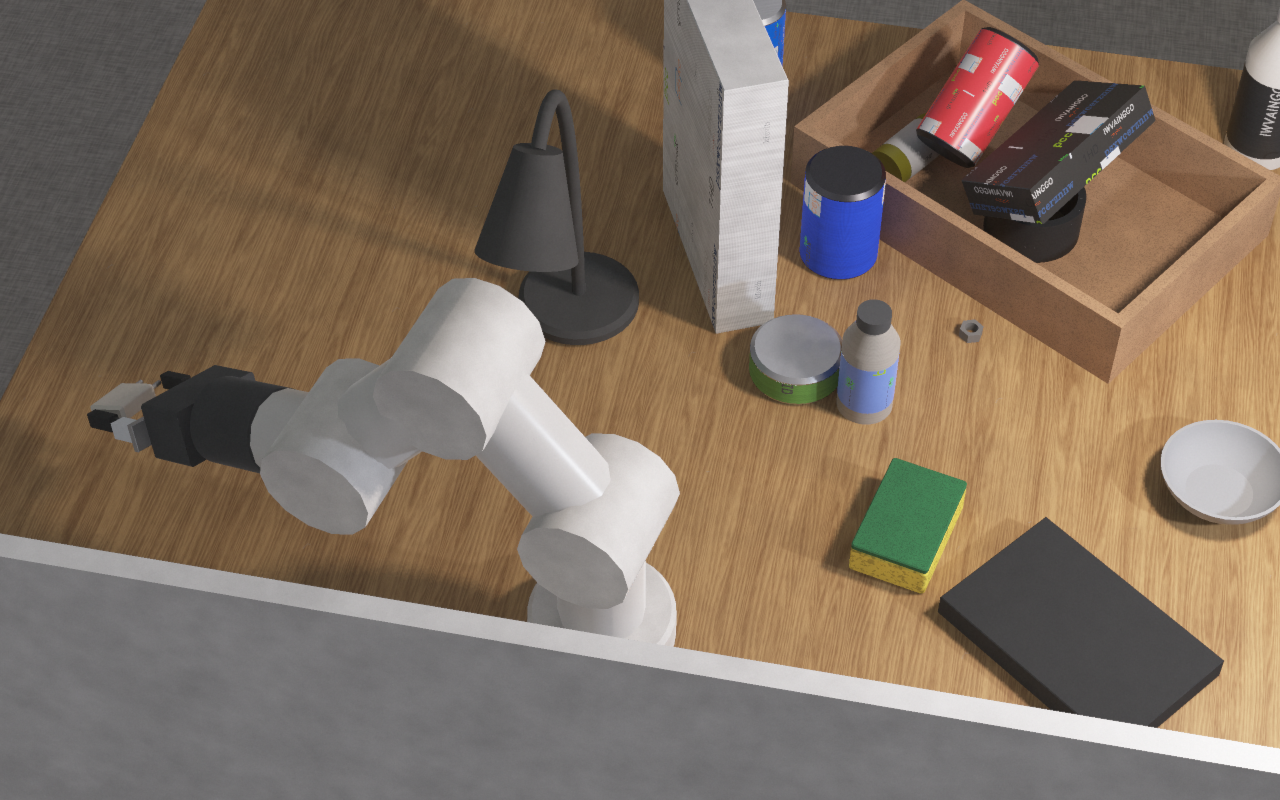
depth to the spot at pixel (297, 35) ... 233cm
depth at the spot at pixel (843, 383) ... 196cm
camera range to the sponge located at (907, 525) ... 186cm
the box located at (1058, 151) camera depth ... 204cm
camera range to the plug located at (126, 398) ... 186cm
